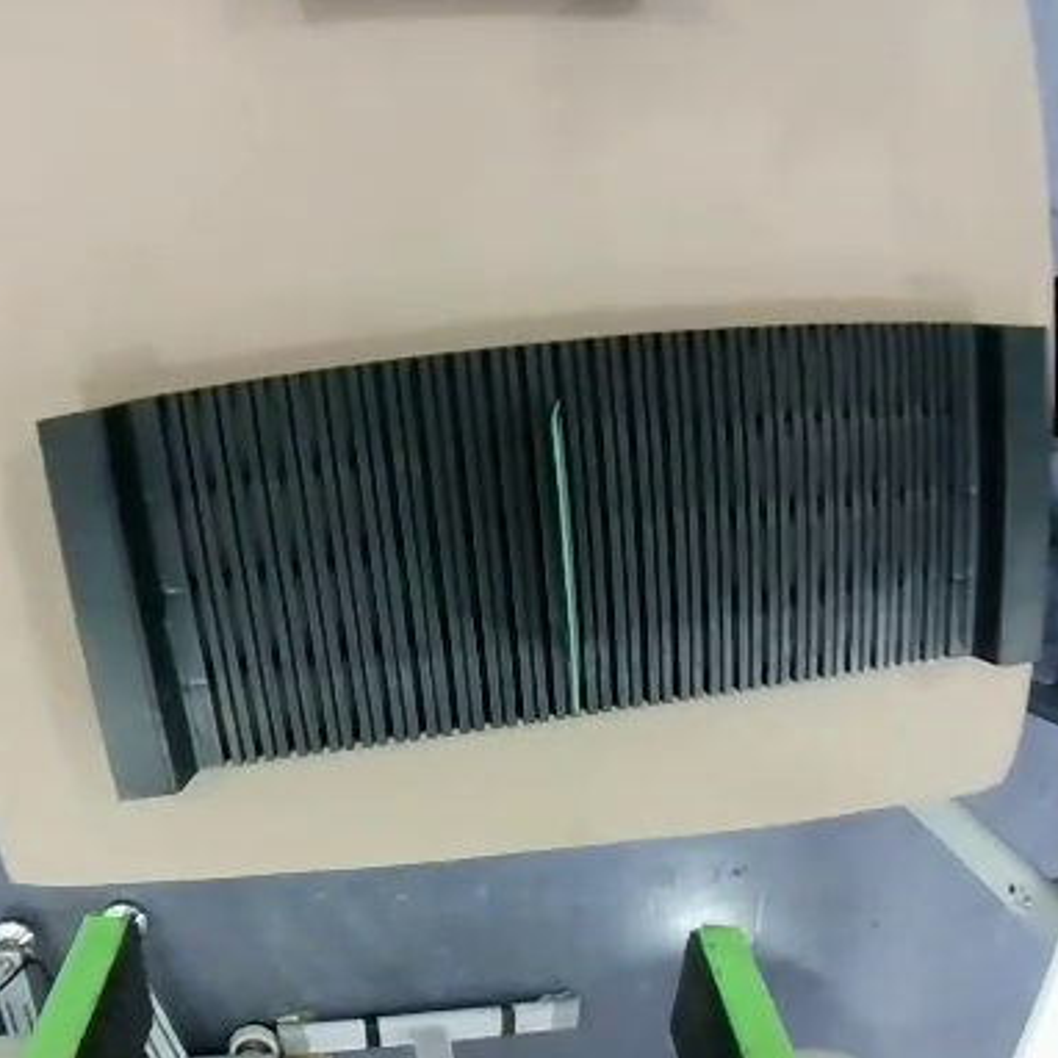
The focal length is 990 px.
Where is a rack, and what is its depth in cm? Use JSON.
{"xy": [339, 569], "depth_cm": 44.3}
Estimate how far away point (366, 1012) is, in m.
1.629
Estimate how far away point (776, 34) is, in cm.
39.1
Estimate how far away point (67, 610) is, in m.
0.465
